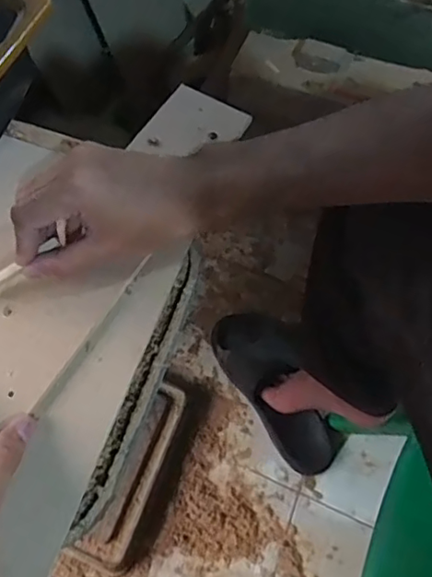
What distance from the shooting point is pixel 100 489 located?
364mm

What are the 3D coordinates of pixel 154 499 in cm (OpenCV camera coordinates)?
(-9.2, 29.1, 83.9)

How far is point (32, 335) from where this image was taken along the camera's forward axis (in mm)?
362

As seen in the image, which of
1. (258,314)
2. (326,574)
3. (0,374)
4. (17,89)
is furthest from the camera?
(258,314)

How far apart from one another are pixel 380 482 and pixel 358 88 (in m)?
0.557

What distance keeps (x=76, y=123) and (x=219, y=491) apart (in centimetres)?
66.1

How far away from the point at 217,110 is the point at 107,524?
1.916ft

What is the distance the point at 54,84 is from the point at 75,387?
31.87 inches

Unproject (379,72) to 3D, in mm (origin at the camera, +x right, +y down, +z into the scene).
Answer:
(217, -292, 746)

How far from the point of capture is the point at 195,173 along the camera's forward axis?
0.345 meters

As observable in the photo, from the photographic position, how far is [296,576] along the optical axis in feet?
2.712

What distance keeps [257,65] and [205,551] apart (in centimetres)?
66.9

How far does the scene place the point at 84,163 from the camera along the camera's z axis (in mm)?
314

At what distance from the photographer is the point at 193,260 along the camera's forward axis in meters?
0.430

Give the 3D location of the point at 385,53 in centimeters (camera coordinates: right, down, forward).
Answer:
(22.2, -31.3, 73.5)

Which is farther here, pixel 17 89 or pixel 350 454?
pixel 350 454

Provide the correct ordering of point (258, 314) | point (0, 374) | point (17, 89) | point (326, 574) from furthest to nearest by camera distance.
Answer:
point (258, 314), point (326, 574), point (0, 374), point (17, 89)

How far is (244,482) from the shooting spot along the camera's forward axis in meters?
0.869

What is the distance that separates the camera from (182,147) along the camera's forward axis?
431 mm

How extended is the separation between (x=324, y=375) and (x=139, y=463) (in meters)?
0.284

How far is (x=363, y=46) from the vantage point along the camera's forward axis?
735mm

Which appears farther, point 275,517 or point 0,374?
point 275,517
